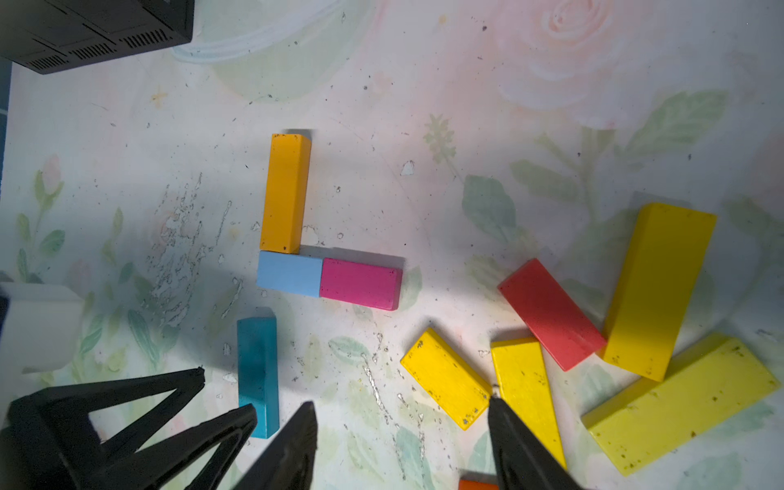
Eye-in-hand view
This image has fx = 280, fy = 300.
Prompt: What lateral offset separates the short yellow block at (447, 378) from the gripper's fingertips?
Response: Right by 3.6 centimeters

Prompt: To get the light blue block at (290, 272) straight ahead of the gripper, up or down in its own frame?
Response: Down

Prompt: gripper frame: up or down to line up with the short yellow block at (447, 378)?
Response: Down

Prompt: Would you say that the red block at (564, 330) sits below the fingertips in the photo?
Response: No

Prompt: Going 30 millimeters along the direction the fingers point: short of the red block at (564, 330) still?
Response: Yes

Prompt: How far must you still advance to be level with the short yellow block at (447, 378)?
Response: 6.8 centimeters

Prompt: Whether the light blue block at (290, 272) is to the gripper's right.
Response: No

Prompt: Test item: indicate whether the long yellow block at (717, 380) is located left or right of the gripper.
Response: Right

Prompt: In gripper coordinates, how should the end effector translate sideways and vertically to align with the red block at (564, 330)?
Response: Right by 10.2 centimeters, down by 2.6 centimeters

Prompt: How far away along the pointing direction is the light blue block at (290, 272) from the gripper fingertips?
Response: 12.8 centimeters

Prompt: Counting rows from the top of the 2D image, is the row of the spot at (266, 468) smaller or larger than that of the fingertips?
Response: Larger

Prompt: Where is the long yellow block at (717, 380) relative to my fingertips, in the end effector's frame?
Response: Right by 17.1 centimeters, down by 3.4 centimeters, forward by 4.1 centimeters

